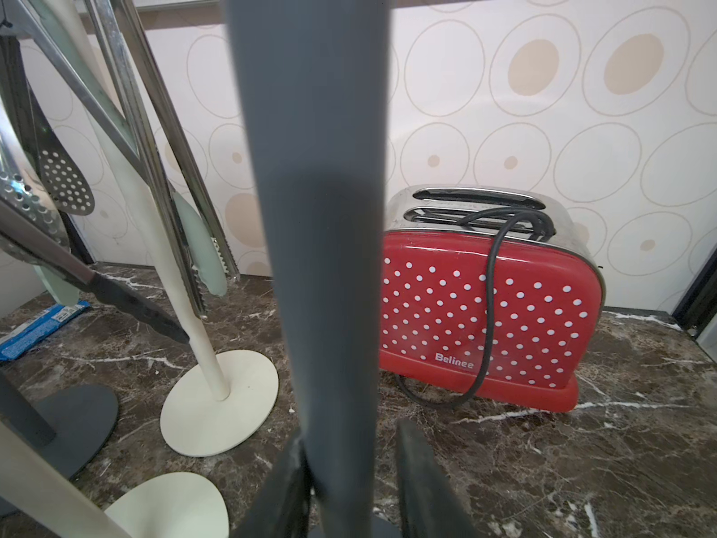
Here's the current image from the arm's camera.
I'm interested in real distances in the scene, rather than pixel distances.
The direct distance between the point at 471,223 and the point at 615,67 works out to 11 inches.
The distance from the camera to the point at 410,296 is 13 inches.
Measured from the camera, the point at 692,324 is 19 inches away.
The point at 75,522 appears at a camera distance of 7 inches.
